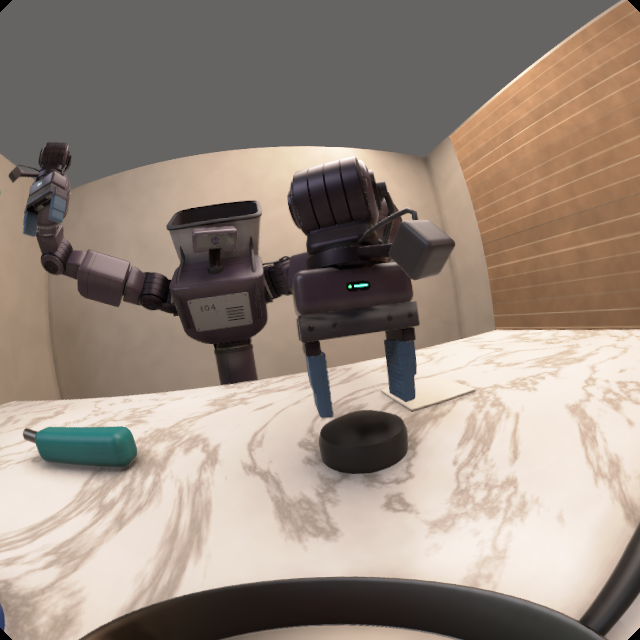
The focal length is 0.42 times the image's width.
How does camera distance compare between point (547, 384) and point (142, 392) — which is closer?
point (547, 384)

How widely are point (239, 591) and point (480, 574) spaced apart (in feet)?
0.37

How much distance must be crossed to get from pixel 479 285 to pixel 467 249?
1.190 ft

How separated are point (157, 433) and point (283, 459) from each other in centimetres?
21.8

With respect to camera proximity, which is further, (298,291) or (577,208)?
(577,208)

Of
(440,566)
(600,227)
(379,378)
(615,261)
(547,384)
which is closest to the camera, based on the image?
(440,566)

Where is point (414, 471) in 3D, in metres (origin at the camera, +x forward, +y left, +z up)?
(0.184, -0.077, -0.123)

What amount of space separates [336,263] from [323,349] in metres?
1.97

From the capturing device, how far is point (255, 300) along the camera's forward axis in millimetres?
829

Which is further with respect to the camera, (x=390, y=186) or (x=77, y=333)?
(x=390, y=186)

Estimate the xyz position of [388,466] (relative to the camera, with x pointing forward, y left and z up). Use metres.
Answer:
(0.199, -0.058, -0.124)

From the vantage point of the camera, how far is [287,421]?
1.138 feet

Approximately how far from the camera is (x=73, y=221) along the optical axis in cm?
163.5

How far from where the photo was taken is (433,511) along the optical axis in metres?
0.13

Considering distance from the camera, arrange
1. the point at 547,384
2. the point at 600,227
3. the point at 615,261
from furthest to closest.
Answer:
the point at 600,227 > the point at 615,261 > the point at 547,384

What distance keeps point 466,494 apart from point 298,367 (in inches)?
78.39

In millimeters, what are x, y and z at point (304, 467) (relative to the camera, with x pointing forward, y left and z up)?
(221, 14, -136)

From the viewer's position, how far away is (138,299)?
2.425 feet

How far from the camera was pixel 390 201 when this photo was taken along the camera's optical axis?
0.699ft

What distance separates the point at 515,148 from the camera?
3.815 feet

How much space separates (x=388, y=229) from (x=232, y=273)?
67.3 centimetres

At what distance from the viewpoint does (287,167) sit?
6.915 feet

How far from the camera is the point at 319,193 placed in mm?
197
